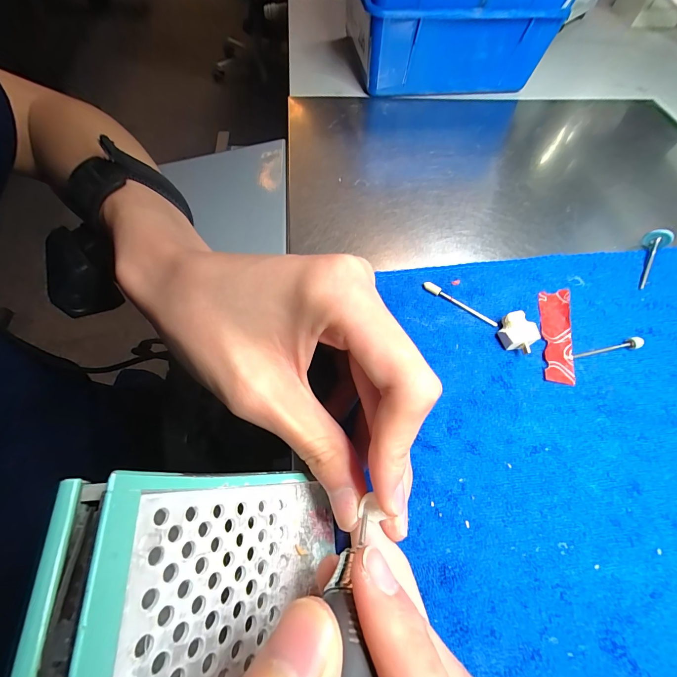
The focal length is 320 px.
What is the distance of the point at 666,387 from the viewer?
0.17m

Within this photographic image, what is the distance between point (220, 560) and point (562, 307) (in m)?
0.21

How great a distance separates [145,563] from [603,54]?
67.4 centimetres

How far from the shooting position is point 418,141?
268mm

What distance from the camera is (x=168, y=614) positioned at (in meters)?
0.09

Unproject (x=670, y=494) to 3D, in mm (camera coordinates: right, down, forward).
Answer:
(155, 73, 150)

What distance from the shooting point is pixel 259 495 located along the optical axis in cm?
12.8

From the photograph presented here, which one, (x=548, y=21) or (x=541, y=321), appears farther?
(x=548, y=21)

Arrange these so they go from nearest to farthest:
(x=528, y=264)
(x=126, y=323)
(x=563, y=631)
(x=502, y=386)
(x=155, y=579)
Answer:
1. (x=155, y=579)
2. (x=563, y=631)
3. (x=502, y=386)
4. (x=528, y=264)
5. (x=126, y=323)

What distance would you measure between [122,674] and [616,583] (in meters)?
0.18

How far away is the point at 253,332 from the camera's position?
11.9cm

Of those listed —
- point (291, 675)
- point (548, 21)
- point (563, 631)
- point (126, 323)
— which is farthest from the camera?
point (126, 323)

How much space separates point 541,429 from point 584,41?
0.57m

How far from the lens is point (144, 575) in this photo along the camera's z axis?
0.09 metres

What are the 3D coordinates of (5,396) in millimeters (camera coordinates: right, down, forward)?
(-277, 48, 266)

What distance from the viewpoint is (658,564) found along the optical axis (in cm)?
13.7

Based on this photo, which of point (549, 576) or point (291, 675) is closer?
point (291, 675)

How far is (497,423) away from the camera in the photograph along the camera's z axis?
0.16m

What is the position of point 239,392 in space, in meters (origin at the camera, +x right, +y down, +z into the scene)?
(-0.036, 0.019, 0.115)

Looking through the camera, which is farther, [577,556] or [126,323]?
[126,323]

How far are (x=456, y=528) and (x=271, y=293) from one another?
0.423 ft

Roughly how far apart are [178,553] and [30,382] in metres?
0.30

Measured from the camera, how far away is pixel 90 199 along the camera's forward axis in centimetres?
18.1
